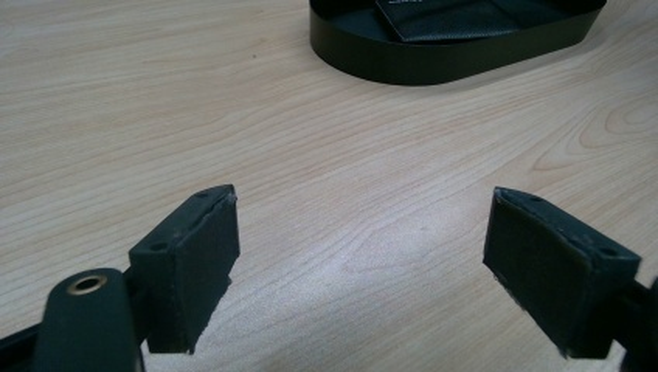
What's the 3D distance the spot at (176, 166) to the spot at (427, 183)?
Best guess: 13.7 cm.

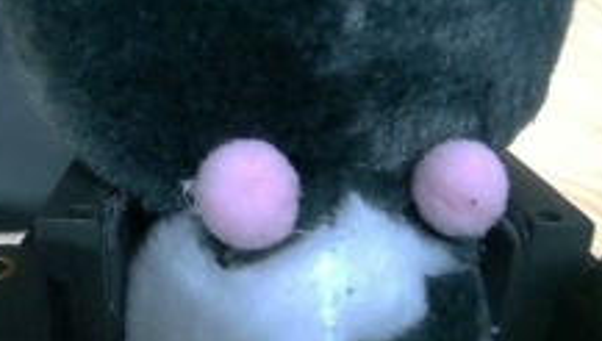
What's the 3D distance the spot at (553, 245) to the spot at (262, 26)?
Best guess: 4.7 cm.

